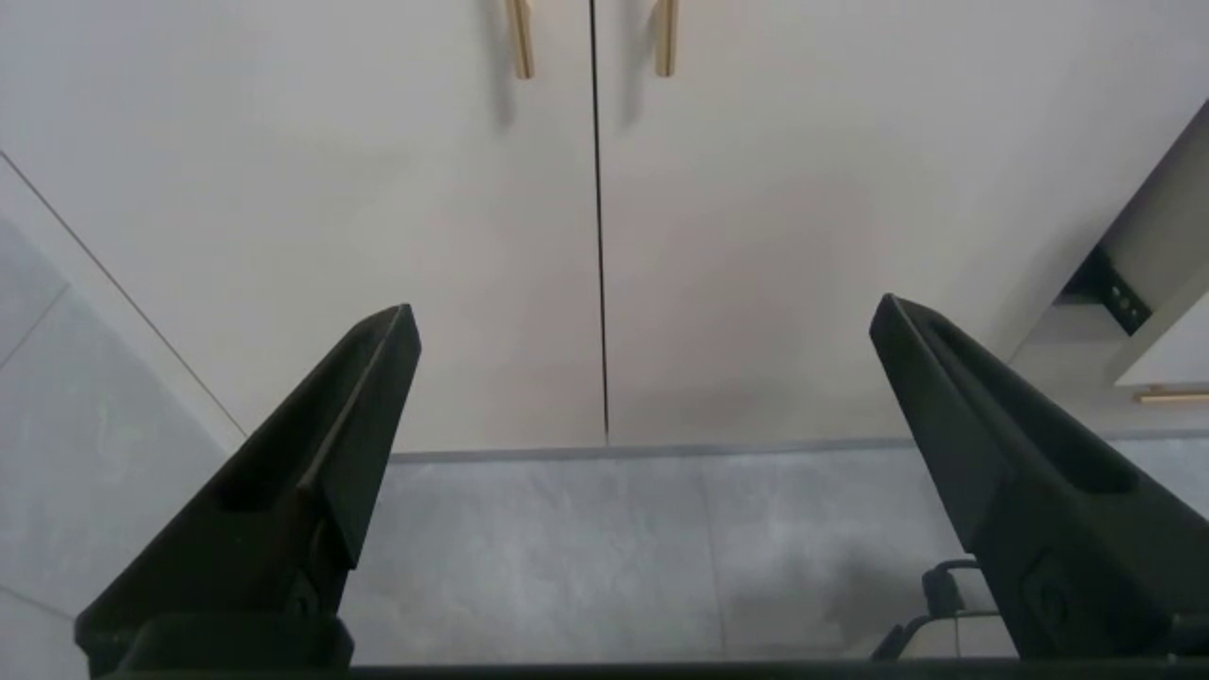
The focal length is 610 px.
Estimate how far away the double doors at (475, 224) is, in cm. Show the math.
Actual size ~ 77.1 cm
Edges: (67, 224), (1107, 224)
Size in the image = 1107 - 67 = 1040 px
Depth = focal length * actual size / size in the image = 610 * 77.1 / 1040 = 45.2 cm
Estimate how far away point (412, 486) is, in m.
0.74
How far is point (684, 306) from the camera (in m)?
0.52
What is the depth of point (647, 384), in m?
0.59
